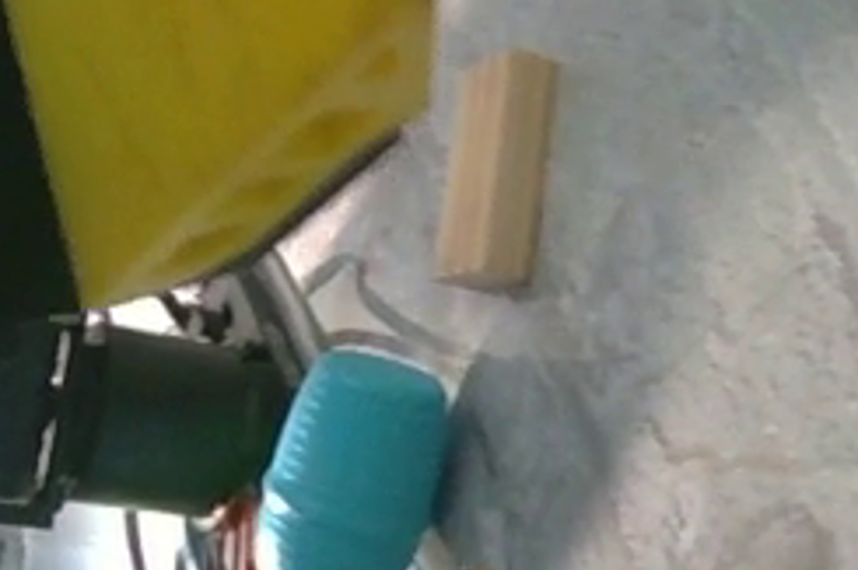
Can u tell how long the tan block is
0.064 meters
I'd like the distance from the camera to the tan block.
0.354 meters
